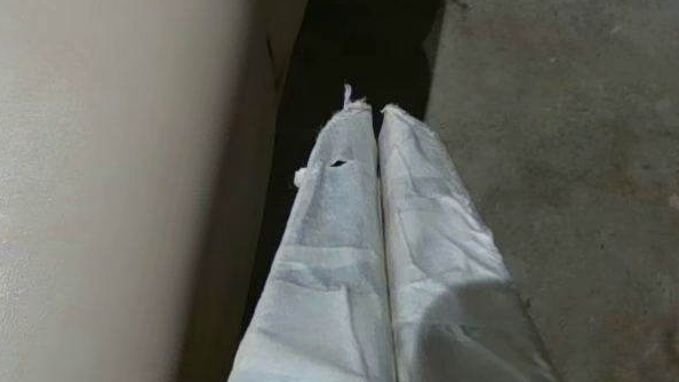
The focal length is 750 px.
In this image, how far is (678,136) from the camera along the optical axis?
2.254 feet

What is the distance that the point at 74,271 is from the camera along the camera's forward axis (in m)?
0.222

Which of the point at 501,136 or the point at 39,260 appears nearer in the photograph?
the point at 39,260

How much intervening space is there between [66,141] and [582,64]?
22.59 inches

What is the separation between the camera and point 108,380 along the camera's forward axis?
0.714 ft

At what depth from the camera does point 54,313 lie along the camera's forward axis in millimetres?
218

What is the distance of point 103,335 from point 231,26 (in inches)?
4.48

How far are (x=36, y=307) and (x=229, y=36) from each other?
111 mm

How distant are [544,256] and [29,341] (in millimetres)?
524

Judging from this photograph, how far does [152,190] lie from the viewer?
23.2 centimetres

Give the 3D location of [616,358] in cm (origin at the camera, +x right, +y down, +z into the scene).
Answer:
(23.6, 14.4, 64.6)

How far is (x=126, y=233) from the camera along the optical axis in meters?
0.228

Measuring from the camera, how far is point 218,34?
25.4 centimetres

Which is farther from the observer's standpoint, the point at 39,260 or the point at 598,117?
the point at 598,117

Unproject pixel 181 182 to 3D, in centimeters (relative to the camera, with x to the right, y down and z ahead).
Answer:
(-5.2, -0.3, 23.6)

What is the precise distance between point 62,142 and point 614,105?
0.578m

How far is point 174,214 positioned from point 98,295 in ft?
0.112

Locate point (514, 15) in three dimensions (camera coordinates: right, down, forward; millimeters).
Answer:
(166, -168, 709)

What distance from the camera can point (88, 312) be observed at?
220 mm

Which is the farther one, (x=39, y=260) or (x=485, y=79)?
(x=485, y=79)

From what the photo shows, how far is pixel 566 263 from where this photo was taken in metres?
0.662
